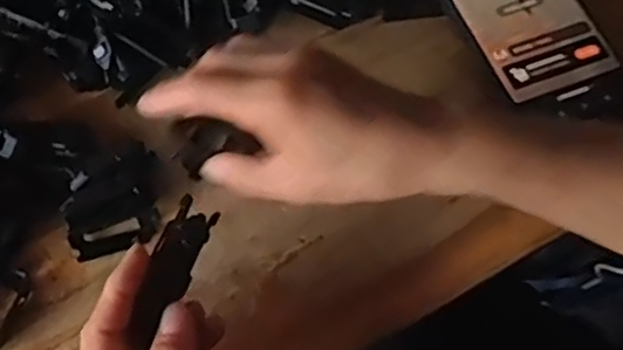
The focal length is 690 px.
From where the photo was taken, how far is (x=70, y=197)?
1.221 ft

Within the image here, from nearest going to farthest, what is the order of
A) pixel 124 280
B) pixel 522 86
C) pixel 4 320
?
pixel 124 280
pixel 4 320
pixel 522 86

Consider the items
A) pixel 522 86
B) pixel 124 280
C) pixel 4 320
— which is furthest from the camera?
pixel 522 86

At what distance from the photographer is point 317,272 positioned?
1.279 ft

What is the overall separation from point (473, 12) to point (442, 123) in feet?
0.47

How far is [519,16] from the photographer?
17.07 inches

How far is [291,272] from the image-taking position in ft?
1.27

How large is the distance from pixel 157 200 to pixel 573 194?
214 millimetres

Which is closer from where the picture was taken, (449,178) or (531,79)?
(449,178)

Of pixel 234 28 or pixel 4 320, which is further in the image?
pixel 234 28

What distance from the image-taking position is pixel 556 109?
0.41 m

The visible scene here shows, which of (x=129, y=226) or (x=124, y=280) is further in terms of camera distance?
(x=129, y=226)

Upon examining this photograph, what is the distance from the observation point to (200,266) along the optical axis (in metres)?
0.38

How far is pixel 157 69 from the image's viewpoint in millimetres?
416

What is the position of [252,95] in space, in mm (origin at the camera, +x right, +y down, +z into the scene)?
(-26, -35, 306)

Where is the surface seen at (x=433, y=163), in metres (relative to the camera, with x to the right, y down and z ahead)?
(0.052, -0.006, 0.314)

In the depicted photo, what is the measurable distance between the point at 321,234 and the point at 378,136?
0.342ft

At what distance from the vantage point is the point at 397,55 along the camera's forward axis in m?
0.44

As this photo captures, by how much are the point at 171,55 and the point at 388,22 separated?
0.464 feet

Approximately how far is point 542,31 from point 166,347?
287 millimetres

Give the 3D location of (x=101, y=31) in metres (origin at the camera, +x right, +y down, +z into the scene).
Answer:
(-0.129, -0.088, 0.408)

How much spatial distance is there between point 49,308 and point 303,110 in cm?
18.1

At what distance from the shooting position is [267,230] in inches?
15.48
